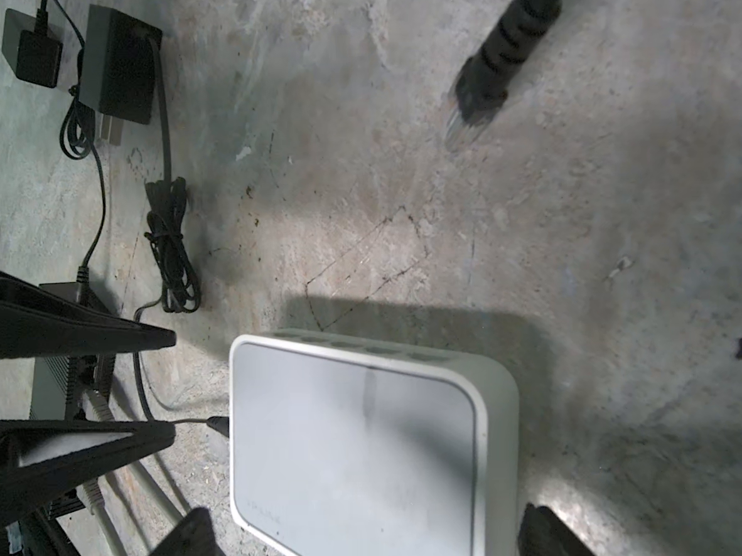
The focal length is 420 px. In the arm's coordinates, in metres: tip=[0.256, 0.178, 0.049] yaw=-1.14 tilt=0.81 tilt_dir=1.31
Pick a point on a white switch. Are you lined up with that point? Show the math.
White switch: pixel (358, 471)
Going straight down, the gripper lands at: (412, 495)
Error right in the picture ≈ -0.018 m
Error up in the picture ≈ 0.002 m
Picture right, in the arm's axes = (cos(yaw), sin(yaw)) = (cos(-1.14), sin(-1.14)) = (0.418, -0.909)
Picture up, in the arm's axes = (-sin(yaw), cos(yaw)) = (0.909, 0.418)
Move = error right × picture right + error up × picture up = -0.018 × (0.418, -0.909) + 0.002 × (0.909, 0.418) = (-0.006, 0.017) m
New position = tip + move = (0.256, 0.178) + (-0.006, 0.017) = (0.250, 0.195) m
Distance to move = √((-0.006)² + 0.017²) = 0.018 m
Lined up (within 0.02 m)? 0.018 < 0.02, so yes
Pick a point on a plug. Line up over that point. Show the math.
Plug: pixel (466, 113)
Going straight down, the gripper lands at: (412, 495)
Error right in the picture ≈ 0.014 m
Error up in the picture ≈ 0.092 m
Picture right, in the arm's axes = (cos(yaw), sin(yaw)) = (cos(-1.14), sin(-1.14)) = (0.418, -0.909)
Picture up, in the arm's axes = (-sin(yaw), cos(yaw)) = (0.909, 0.418)
Move = error right × picture right + error up × picture up = 0.014 × (0.418, -0.909) + 0.092 × (0.909, 0.418) = (0.089, 0.026) m
New position = tip + move = (0.256, 0.178) + (0.089, 0.026) = (0.345, 0.204) m
Distance to move = √(0.089² + 0.026²) = 0.093 m
Lined up before moving (within 0.02 m)? 0.093 ≥ 0.02, so no
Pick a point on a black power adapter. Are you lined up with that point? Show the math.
Black power adapter: pixel (118, 64)
Going straight down, the gripper lands at: (412, 495)
Error right in the picture ≈ -0.173 m
Error up in the picture ≈ 0.159 m
Picture right, in the arm's axes = (cos(yaw), sin(yaw)) = (cos(-1.14), sin(-1.14)) = (0.418, -0.909)
Picture up, in the arm's axes = (-sin(yaw), cos(yaw)) = (0.909, 0.418)
Move = error right × picture right + error up × picture up = -0.173 × (0.418, -0.909) + 0.159 × (0.909, 0.418) = (0.072, 0.224) m
New position = tip + move = (0.256, 0.178) + (0.072, 0.224) = (0.328, 0.402) m
Distance to move = √(0.072² + 0.224²) = 0.235 m
Lined up (within 0.02 m)? 0.235 ≥ 0.02, so no
